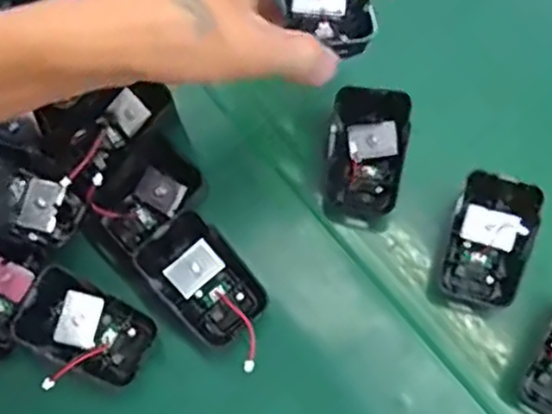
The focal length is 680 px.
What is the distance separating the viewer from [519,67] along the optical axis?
1.754ft

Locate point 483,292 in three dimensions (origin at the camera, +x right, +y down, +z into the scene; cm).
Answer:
(11.5, 4.8, 38.0)

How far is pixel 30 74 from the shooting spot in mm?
271

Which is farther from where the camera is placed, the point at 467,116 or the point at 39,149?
the point at 467,116

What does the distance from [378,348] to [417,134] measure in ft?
0.78

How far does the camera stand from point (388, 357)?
365 mm

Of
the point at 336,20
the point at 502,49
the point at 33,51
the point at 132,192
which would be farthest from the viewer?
the point at 502,49

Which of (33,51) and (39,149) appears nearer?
(33,51)

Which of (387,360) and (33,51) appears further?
(387,360)

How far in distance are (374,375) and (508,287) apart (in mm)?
86

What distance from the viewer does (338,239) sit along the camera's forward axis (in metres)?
0.39

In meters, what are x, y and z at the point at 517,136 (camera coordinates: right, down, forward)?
(0.190, -0.055, 0.540)

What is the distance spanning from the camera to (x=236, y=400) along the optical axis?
355 millimetres

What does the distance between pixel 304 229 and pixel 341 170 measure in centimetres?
4.3

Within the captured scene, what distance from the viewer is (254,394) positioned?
0.35 meters

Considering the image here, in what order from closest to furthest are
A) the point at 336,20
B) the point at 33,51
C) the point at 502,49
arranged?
the point at 33,51 → the point at 336,20 → the point at 502,49

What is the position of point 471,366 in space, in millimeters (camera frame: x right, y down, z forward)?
(106, 87, 373)

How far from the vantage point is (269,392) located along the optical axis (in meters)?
0.35

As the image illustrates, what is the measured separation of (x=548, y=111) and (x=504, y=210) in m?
0.20

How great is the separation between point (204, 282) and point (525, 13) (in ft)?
1.10

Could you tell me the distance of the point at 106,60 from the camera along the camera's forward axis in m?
0.28

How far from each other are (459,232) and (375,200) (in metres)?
0.05

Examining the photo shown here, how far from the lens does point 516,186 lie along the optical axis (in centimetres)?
36.7
